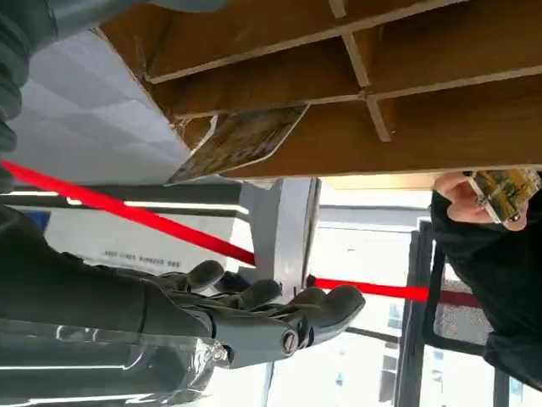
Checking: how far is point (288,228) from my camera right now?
About 54.6 inches
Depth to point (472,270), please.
About 23.8 inches
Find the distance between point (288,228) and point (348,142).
About 48.3 inches
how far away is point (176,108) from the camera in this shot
About 7.4 inches
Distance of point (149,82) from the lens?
About 6.9 inches
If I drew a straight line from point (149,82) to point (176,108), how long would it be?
About 0.7 inches
